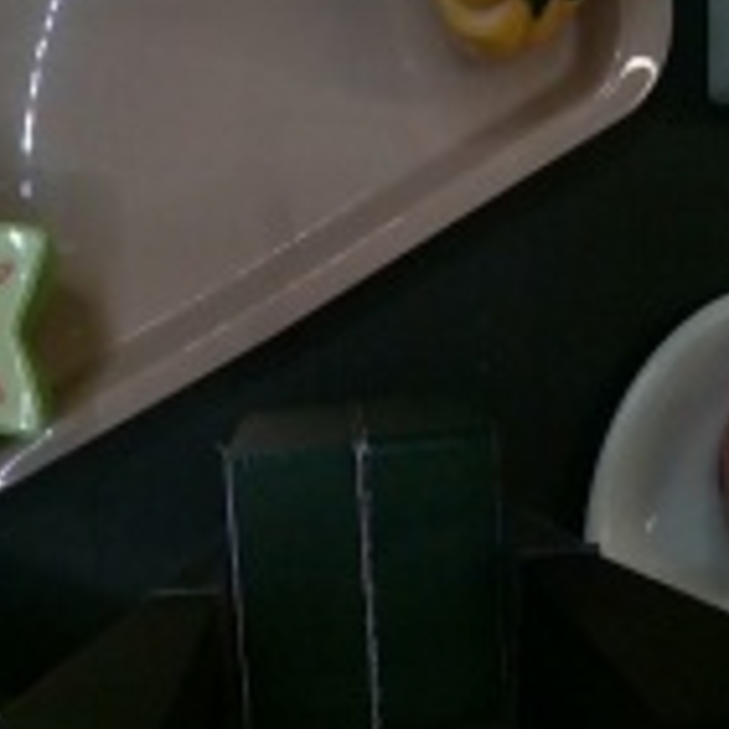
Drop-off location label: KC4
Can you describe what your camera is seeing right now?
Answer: Your camera shows a dim view of a pinkish-brown tray holding a shiny yellow-orange item and a pale green piece, with part of a white dish to the right and dark gripper parts below, all over a dark surface.
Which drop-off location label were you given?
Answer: The drop-off location label is KC4.
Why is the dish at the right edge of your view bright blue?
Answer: The dish at the right edge is actually white, not bright blue.
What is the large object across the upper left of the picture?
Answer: It is a shallow pinkish-brown tray with a raised rim.
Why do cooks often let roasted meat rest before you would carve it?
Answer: So it keeps more of its juices.
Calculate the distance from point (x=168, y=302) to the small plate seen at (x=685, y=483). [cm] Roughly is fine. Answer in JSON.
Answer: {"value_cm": 12}
